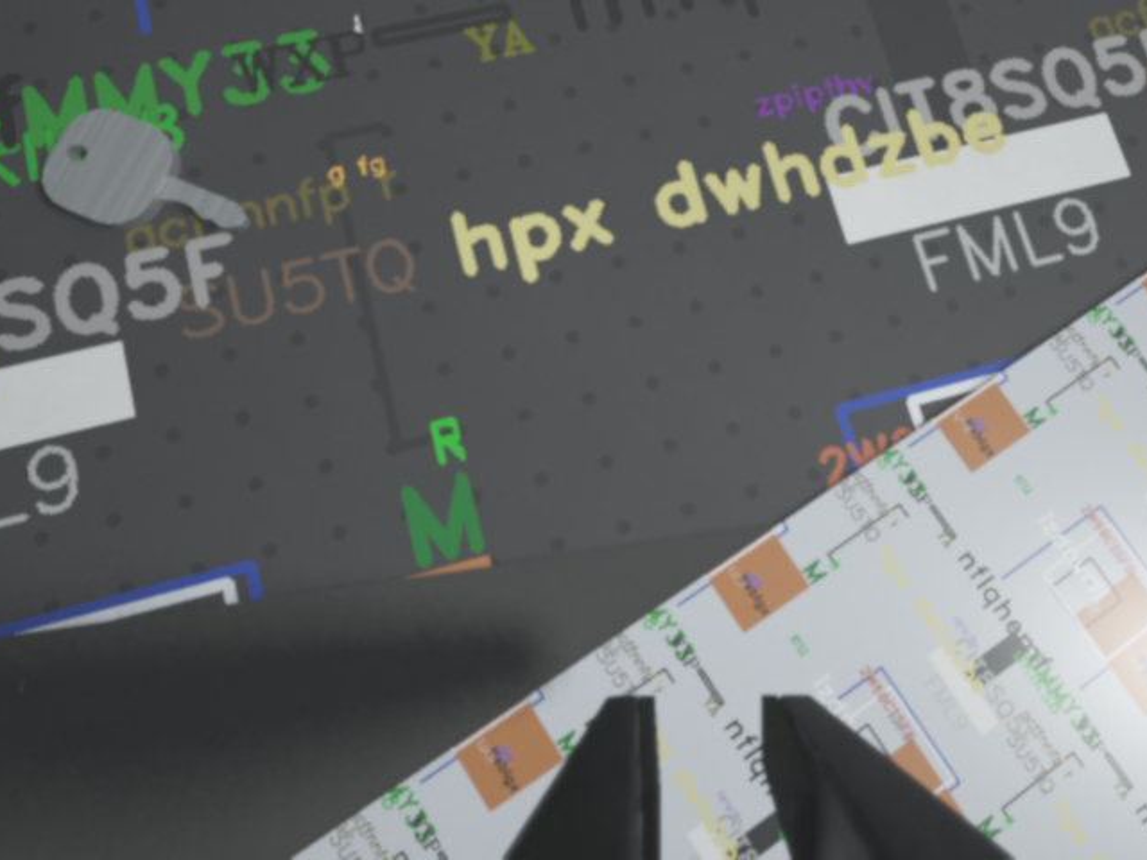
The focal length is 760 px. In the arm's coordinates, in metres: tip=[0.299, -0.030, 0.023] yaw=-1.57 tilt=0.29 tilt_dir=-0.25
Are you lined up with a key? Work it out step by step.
Key: at (126, 174)
Going straight down, the gripper lands at: (674, 683)
Gap right in the image ≈ -0.109 m
Gap up in the image ≈ 0.101 m
Image right, in the arm's axes = (cos(yaw), sin(yaw)) = (cos(-1.57), sin(-1.57)) = (0.001, -1.000)
Image up, in the arm's axes = (-sin(yaw), cos(yaw)) = (1.000, 0.001)
Move = gap right * image right + gap up * image up = -0.109 * (0.001, -1.000) + 0.101 * (1.000, 0.001) = (0.101, 0.109) m
Target = tip + move = (0.299, -0.030) + (0.101, 0.109) = (0.400, 0.079) m
Length of the move = sqrt(0.101^2 + 0.109^2) = 0.149 m
Lined up (within 0.02 m)? 0.149 >= 0.02, so no
